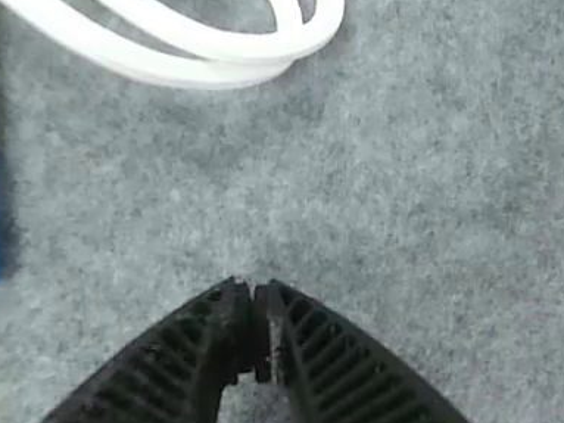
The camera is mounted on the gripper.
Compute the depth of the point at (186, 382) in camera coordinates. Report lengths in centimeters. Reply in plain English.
The point at (186, 382) is at a depth of 10.4 cm.

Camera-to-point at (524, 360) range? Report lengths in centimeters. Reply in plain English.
Looking through the camera, the point at (524, 360) is about 15.7 cm away.

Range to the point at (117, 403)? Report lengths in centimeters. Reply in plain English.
The distance between the camera and the point at (117, 403) comes out to 10.0 cm.

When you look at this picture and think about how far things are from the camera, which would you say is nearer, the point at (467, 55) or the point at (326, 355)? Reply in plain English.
Depth-wise, of the point at (467, 55) and the point at (326, 355), the nearer is the point at (326, 355).

